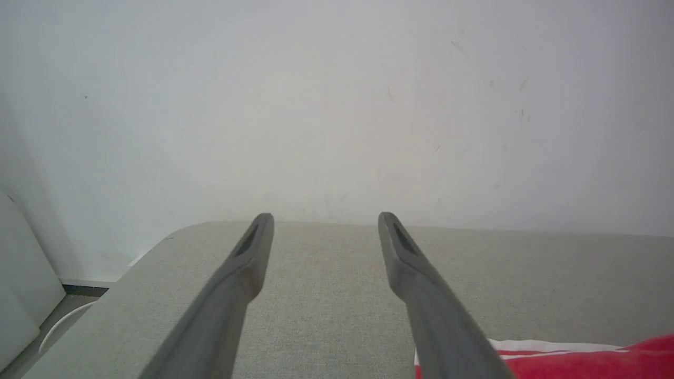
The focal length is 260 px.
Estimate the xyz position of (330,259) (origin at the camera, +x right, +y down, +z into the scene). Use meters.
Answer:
(-0.007, 0.107, 0.366)

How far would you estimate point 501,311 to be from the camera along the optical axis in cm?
27.6

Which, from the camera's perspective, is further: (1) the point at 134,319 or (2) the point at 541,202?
(2) the point at 541,202

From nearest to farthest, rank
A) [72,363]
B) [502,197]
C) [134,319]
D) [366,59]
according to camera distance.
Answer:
[72,363] < [134,319] < [366,59] < [502,197]

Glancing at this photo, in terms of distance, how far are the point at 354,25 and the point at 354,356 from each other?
51.2 centimetres

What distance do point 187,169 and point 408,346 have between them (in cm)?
57.7

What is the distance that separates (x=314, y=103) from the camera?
535mm

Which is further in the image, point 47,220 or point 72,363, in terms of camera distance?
point 47,220

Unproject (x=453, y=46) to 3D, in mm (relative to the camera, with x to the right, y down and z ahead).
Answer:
(223, -259, 485)

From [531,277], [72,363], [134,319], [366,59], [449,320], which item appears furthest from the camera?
[366,59]

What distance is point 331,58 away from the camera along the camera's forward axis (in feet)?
1.644

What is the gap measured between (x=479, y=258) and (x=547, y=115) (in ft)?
1.232

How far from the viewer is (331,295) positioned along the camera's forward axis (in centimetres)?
30.1

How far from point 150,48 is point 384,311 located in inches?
24.57

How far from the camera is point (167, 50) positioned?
504 mm

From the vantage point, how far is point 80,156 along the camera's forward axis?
596 mm

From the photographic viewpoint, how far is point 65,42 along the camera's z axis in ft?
1.635

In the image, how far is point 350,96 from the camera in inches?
20.72

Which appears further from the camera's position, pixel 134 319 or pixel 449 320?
pixel 134 319

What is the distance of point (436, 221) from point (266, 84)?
495 millimetres

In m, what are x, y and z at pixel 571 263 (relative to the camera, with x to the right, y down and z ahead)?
(0.346, 0.117, 0.368)

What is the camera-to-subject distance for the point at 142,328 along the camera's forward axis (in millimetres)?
266

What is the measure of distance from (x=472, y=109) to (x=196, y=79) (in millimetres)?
566
